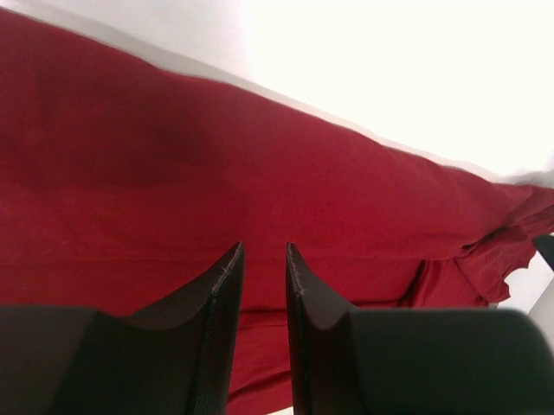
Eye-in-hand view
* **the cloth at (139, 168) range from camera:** 15 centimetres
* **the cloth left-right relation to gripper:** Left
